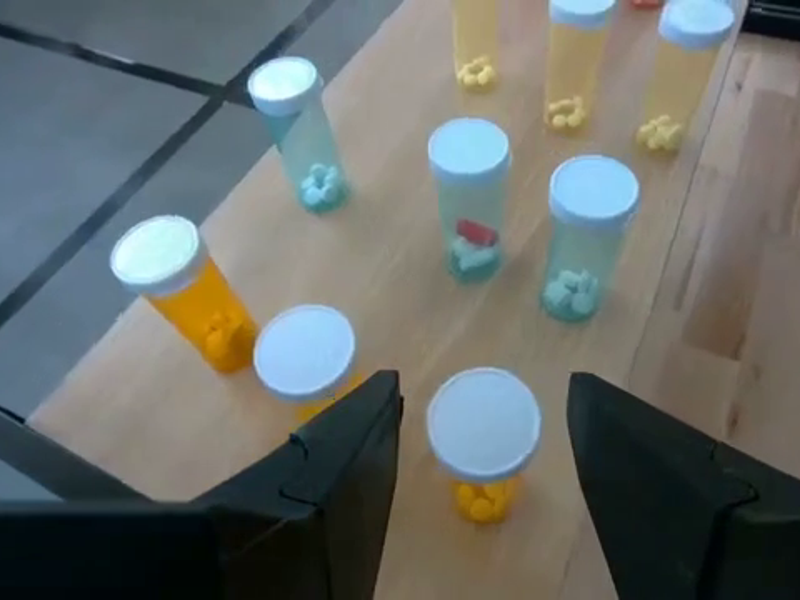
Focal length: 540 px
how far till the fingertips are even with the white cap at x=484, y=414
0.013 m
How far from the camera would you say the white-capped amber-yellow plastic medicine bottle at x=695, y=27 is?
0.203 m
In the image from the wrist camera, what shift lines the gripper up on the white cap at x=484, y=414?
0.001 m to the left; 0.011 m down
You're trying to reach the white-capped amber-yellow plastic medicine bottle at x=695, y=27. Move left or right?
Right
